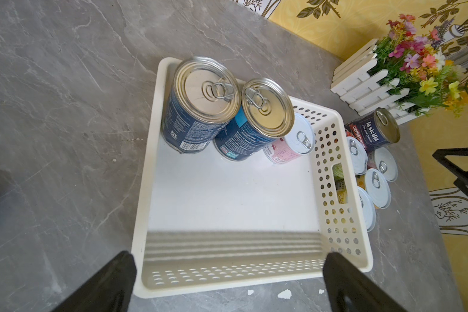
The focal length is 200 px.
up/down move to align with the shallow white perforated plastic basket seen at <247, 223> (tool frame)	down: 16.0 cm
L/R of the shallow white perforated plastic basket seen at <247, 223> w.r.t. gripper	right
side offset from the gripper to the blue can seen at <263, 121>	right: 5.0 cm
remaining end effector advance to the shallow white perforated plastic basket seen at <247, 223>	17.9 cm
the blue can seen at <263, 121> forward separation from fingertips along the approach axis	18.9 cm
